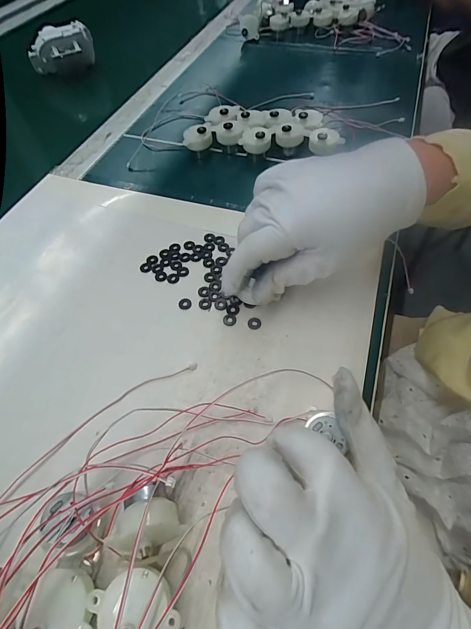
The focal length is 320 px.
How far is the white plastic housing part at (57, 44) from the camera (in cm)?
49.8
